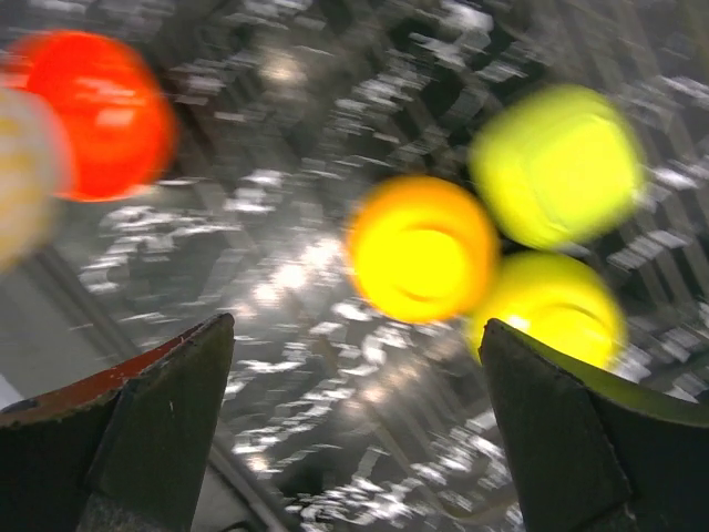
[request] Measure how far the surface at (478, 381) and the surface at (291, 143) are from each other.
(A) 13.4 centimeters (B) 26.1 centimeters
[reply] (B) 26.1 centimeters
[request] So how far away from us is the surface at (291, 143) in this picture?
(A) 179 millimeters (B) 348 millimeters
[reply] (B) 348 millimeters
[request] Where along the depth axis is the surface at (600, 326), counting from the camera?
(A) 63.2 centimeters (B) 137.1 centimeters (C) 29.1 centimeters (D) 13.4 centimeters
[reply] (C) 29.1 centimeters
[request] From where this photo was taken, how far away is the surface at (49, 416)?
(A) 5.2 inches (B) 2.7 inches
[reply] (B) 2.7 inches
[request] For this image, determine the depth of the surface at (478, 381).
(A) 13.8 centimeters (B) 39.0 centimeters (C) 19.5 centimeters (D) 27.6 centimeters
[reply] (B) 39.0 centimeters
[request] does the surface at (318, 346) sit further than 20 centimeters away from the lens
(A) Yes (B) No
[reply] (A) Yes
